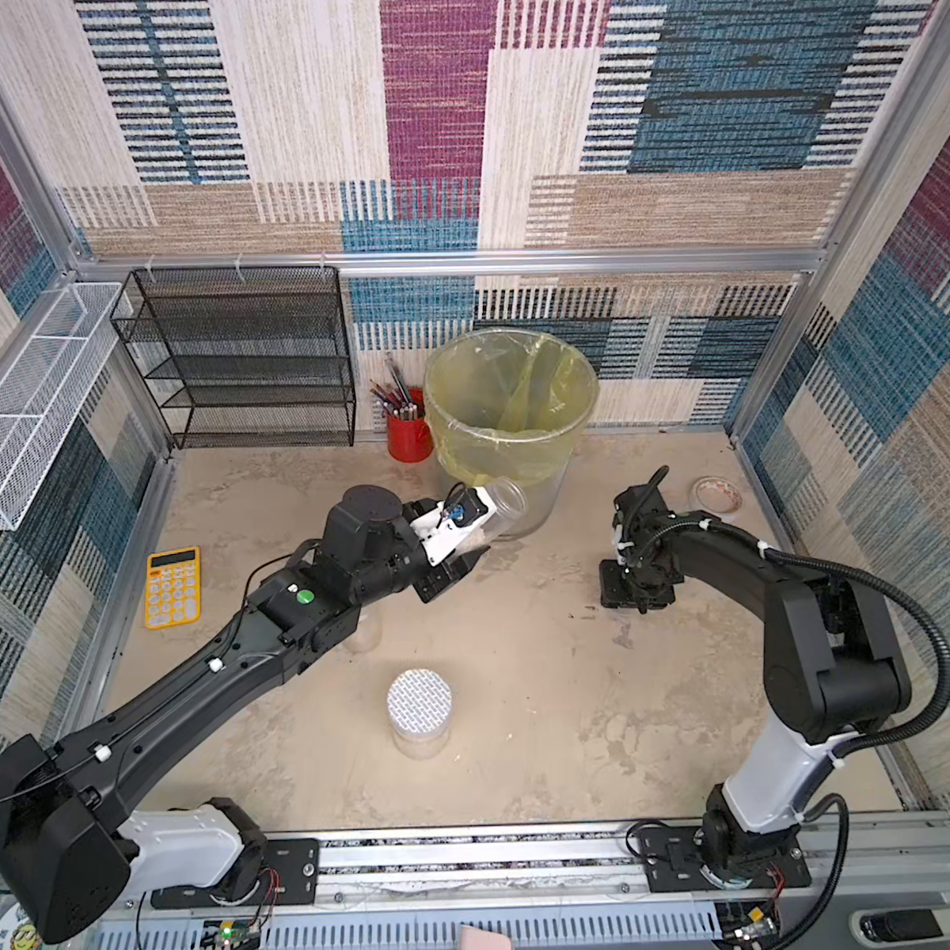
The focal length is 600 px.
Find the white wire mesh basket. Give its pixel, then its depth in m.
(82, 324), 0.934 m
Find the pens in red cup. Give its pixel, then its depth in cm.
(404, 406), 104.5 cm
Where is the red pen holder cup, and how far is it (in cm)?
(410, 444), 117.8 cm
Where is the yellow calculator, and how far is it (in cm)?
(174, 579), 100.9 cm
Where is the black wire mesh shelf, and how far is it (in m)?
(231, 357), 1.123 m
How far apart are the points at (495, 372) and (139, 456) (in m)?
0.723
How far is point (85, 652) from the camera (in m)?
0.991
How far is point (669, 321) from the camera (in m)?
1.080
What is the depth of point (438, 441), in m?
0.928
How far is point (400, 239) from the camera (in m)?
0.948
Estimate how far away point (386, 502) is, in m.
0.567
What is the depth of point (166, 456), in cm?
124.3
